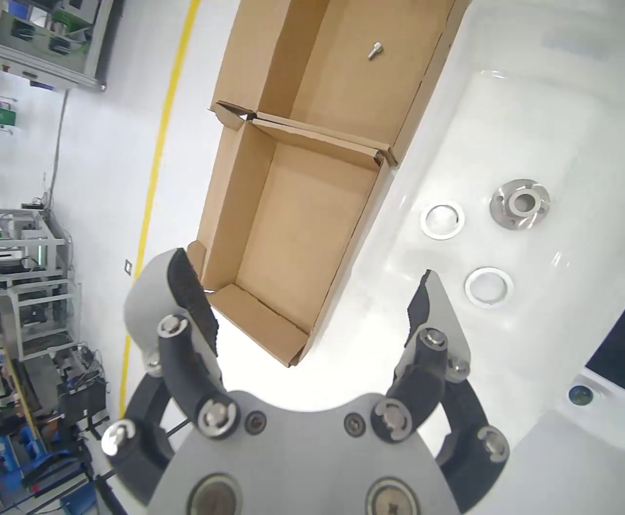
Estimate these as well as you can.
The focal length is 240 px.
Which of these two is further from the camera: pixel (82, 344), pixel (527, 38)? Pixel (82, 344), I'd say.
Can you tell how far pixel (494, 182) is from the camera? It's about 0.262 m away.
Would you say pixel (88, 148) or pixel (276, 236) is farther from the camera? Pixel (88, 148) is deeper.
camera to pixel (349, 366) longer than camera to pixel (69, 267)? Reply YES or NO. NO
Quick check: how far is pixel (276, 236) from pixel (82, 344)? About 3.907 m apart.
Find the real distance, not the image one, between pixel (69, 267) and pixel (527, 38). Approximately 4.123 m.
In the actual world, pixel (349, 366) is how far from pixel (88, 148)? Approximately 3.221 m.
